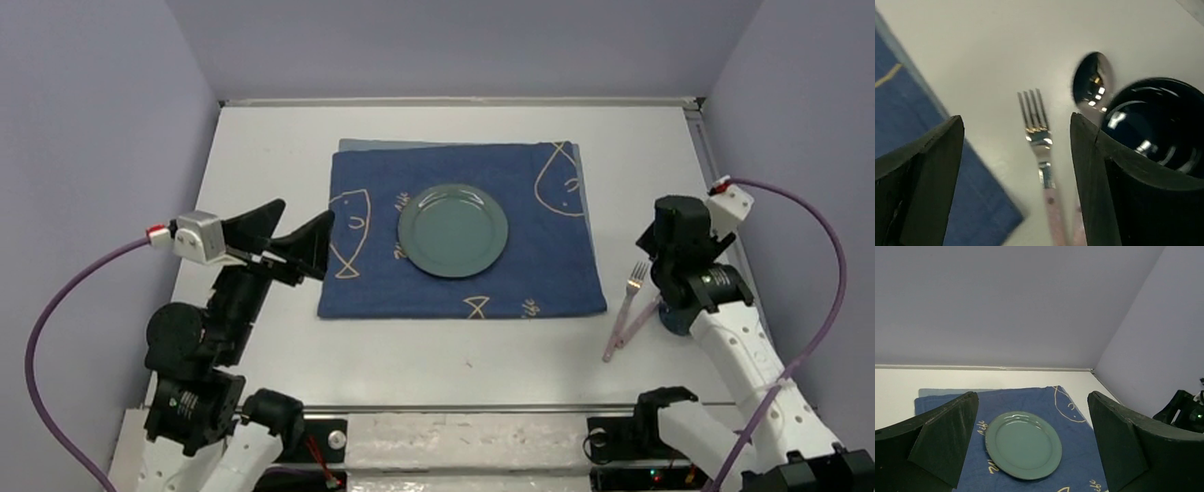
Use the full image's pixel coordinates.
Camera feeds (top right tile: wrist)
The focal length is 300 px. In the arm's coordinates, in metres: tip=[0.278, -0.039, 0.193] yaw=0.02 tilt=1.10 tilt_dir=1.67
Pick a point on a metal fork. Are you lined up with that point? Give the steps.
Metal fork: at (1039, 135)
Spot straight below the gripper: (1050, 137)
Offset right in the image ≈ -0.011 m
Offset up in the image ≈ 0.001 m
Image right, in the arm's axes = (cos(yaw), sin(yaw)) = (cos(0.02), sin(0.02)) = (1.000, 0.020)
Image up, in the arm's axes = (-sin(yaw), cos(yaw)) = (-0.020, 1.000)
Move = offset right × image right + offset up × image up = -0.011 × (1.000, 0.020) + 0.001 × (-0.020, 1.000) = (-0.011, 0.001) m
Target = tip + move = (0.278, -0.039) + (-0.011, 0.001) = (0.267, -0.038) m
Distance to move = √((-0.011)² + 0.001²) = 0.011 m
Lined up (within 0.02 m)? 0.011 < 0.02, so yes
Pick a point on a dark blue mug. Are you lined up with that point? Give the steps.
Dark blue mug: at (1164, 127)
Spot straight below the gripper: (1050, 137)
Offset right in the image ≈ 0.111 m
Offset up in the image ≈ 0.006 m
Image right, in the arm's axes = (cos(yaw), sin(yaw)) = (cos(0.02), sin(0.02)) = (1.000, 0.020)
Image up, in the arm's axes = (-sin(yaw), cos(yaw)) = (-0.020, 1.000)
Move = offset right × image right + offset up × image up = 0.111 × (1.000, 0.020) + 0.006 × (-0.020, 1.000) = (0.111, 0.008) m
Target = tip + move = (0.278, -0.039) + (0.111, 0.008) = (0.389, -0.031) m
Distance to move = √(0.111² + 0.008²) = 0.111 m
Lined up (within 0.02 m)? 0.111 ≥ 0.02, so no
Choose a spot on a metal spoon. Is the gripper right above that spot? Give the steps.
Metal spoon: at (1094, 80)
Spot straight below the gripper: (1050, 137)
Offset right in the image ≈ 0.047 m
Offset up in the image ≈ 0.052 m
Image right, in the arm's axes = (cos(yaw), sin(yaw)) = (cos(0.02), sin(0.02)) = (1.000, 0.020)
Image up, in the arm's axes = (-sin(yaw), cos(yaw)) = (-0.020, 1.000)
Move = offset right × image right + offset up × image up = 0.047 × (1.000, 0.020) + 0.052 × (-0.020, 1.000) = (0.046, 0.053) m
Target = tip + move = (0.278, -0.039) + (0.046, 0.053) = (0.324, 0.014) m
Distance to move = √(0.046² + 0.053²) = 0.070 m
Lined up (within 0.02 m)? 0.070 ≥ 0.02, so no
